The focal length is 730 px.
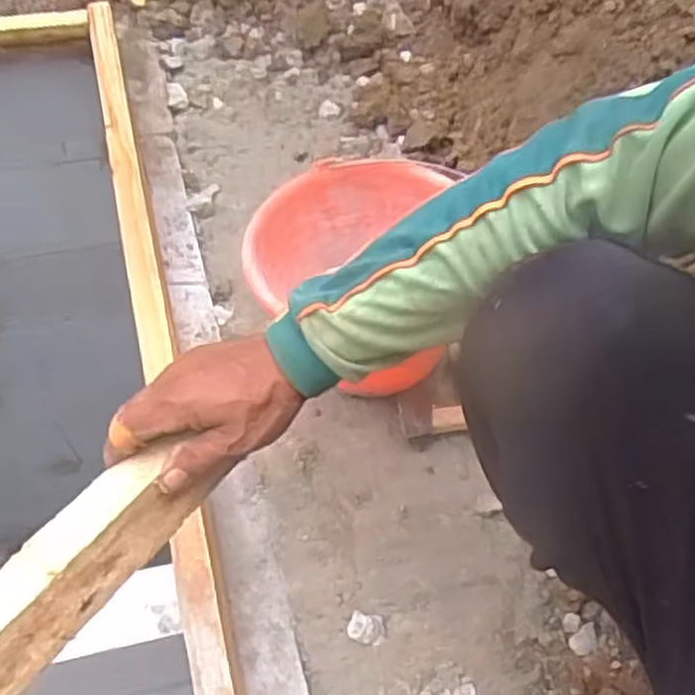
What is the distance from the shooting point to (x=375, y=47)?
3.822 ft

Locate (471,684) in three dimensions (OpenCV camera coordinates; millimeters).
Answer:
(117, 318, 645)

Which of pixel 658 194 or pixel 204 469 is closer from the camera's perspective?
pixel 658 194

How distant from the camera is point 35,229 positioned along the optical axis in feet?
4.767

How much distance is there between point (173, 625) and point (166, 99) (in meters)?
0.768

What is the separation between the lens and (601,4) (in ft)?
3.056

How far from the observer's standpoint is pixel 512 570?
69.8cm

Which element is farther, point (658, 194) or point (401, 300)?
point (401, 300)

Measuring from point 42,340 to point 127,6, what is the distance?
71.4 cm

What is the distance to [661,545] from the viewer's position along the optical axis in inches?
14.28

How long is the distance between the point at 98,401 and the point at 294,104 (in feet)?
3.321

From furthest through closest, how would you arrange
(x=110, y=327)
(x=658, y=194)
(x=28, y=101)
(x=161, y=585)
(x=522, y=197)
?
(x=110, y=327)
(x=28, y=101)
(x=161, y=585)
(x=522, y=197)
(x=658, y=194)

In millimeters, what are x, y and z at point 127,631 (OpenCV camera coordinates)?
(-213, 279, 700)

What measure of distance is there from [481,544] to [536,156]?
41.1 cm

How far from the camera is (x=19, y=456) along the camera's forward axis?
1.949 m

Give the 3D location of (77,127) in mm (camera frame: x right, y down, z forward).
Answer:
(-433, -344, 1295)

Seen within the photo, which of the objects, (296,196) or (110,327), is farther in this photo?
(110,327)

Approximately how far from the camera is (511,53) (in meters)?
1.012

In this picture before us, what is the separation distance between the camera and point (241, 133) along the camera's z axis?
3.620 feet

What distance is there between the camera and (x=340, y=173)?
31.73 inches

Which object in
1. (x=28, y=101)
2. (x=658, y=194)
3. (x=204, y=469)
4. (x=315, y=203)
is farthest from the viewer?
(x=28, y=101)

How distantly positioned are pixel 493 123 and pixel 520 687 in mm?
708

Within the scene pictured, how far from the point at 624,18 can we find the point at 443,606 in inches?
28.38
